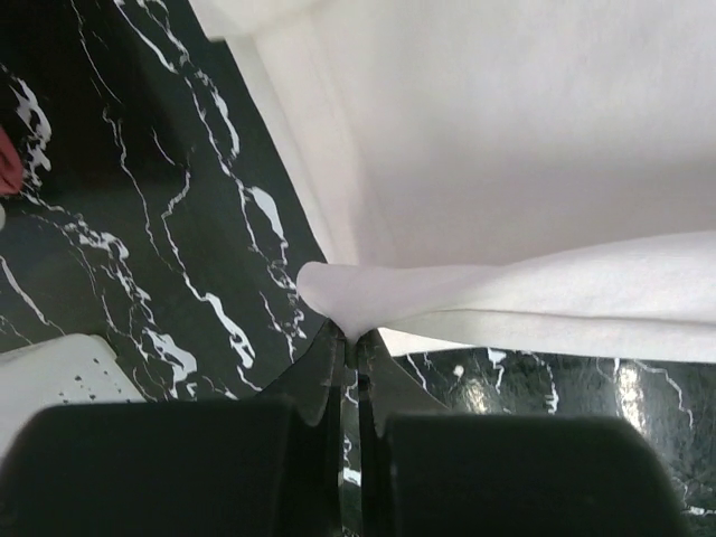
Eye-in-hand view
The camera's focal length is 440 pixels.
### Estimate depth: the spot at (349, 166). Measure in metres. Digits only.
0.171

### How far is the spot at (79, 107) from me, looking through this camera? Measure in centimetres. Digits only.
19.9

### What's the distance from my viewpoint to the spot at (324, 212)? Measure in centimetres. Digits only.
19.1

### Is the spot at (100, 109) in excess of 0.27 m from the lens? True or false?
False.

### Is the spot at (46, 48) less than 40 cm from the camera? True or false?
True.

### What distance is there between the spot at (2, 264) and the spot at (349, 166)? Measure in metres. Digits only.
0.244

